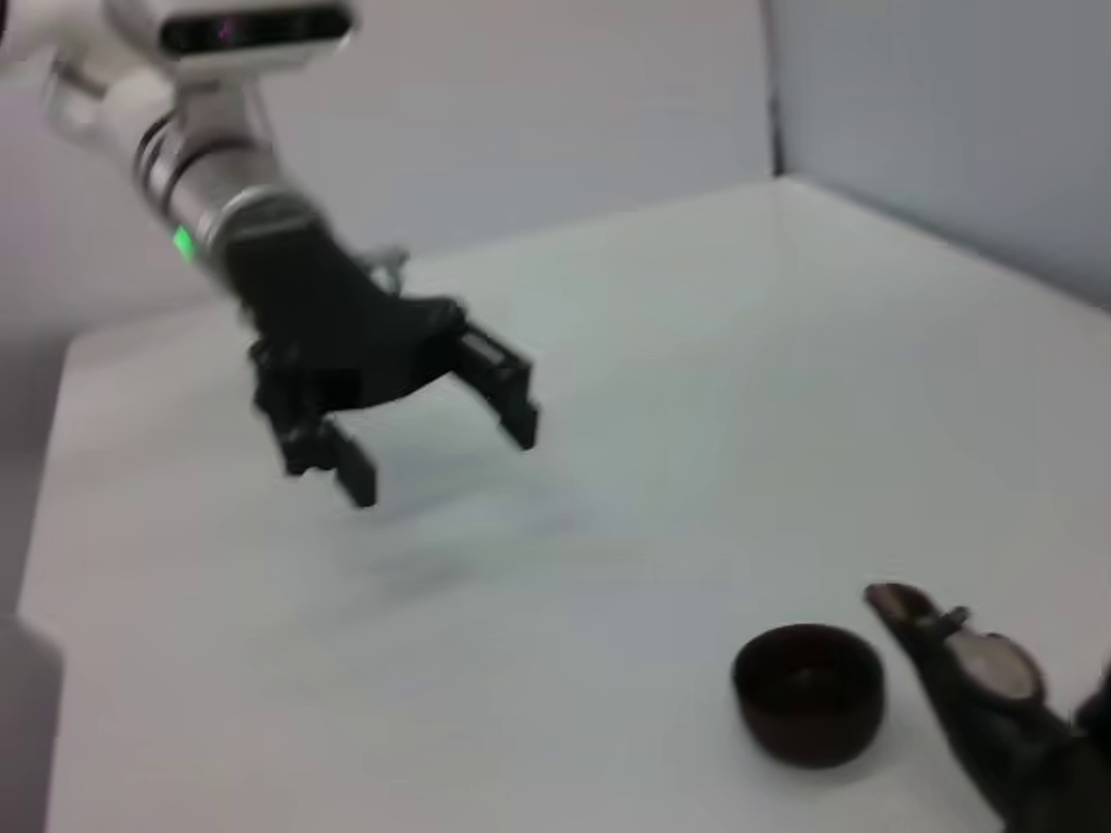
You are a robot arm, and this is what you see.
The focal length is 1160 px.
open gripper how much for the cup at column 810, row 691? 5.0 cm
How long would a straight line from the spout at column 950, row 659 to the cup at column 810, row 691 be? 13.1 cm
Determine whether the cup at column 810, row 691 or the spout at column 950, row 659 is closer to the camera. the spout
